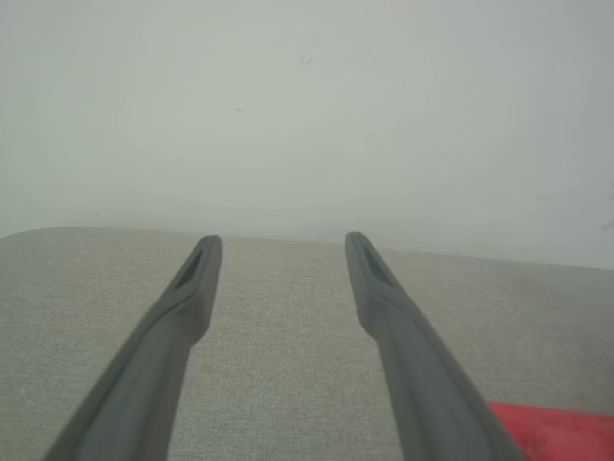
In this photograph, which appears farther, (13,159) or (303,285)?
(13,159)

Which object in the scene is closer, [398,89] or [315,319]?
[315,319]

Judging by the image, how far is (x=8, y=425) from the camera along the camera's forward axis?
0.202 meters

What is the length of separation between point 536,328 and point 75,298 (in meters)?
0.504

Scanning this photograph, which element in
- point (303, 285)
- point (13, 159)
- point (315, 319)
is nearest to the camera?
point (315, 319)

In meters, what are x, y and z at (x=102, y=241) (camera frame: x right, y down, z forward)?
(-0.283, 0.015, 0.423)

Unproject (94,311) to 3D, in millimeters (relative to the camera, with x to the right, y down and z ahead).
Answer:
(-207, 79, 301)

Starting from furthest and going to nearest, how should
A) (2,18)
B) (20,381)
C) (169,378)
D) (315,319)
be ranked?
(2,18) > (315,319) > (20,381) > (169,378)

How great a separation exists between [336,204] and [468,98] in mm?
307

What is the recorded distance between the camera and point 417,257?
1.594ft

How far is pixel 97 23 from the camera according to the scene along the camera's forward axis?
462 mm

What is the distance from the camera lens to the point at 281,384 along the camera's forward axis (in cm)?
26.0

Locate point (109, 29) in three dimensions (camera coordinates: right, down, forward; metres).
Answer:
(-0.313, -0.319, 0.467)

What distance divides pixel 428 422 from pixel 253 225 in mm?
608

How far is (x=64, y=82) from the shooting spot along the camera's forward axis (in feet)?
1.634

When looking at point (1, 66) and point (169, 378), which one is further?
point (1, 66)

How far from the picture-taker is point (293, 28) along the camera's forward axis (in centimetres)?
48.8

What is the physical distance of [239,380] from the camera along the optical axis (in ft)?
0.843

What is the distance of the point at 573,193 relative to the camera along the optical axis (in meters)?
0.669

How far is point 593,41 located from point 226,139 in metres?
0.676

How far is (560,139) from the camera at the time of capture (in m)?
0.610

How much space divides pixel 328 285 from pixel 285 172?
0.287m

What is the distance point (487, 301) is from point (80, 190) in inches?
28.07
